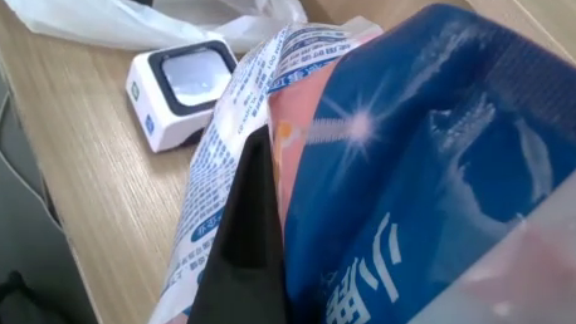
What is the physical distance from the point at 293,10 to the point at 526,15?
0.942 feet

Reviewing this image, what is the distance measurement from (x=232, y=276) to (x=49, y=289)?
3.335ft

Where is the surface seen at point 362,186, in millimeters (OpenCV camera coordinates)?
(12, 4, 68)

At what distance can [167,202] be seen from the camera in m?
0.386

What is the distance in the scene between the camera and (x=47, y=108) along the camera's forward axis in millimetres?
384

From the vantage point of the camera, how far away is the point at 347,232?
0.071 m

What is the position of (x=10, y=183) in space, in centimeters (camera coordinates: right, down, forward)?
(-69.7, 5.5, 98.2)

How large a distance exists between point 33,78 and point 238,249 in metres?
0.410

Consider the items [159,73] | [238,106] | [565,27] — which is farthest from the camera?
[159,73]

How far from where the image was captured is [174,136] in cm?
39.6

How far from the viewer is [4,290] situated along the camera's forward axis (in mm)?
846

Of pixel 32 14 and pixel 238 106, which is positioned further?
pixel 32 14

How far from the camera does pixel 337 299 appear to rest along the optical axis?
0.074 metres

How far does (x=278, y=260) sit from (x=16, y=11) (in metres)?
0.481

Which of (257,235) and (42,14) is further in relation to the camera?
(42,14)

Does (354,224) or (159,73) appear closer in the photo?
(354,224)

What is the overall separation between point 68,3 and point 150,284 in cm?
30.0

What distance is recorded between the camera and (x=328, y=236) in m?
0.071

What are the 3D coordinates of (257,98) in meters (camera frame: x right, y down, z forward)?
(-0.010, -0.020, 0.128)

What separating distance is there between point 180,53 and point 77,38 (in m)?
0.128

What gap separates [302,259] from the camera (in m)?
0.073

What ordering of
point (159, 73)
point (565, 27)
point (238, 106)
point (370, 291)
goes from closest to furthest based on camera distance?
point (370, 291) < point (238, 106) < point (565, 27) < point (159, 73)

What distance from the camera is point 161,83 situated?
1.290 ft
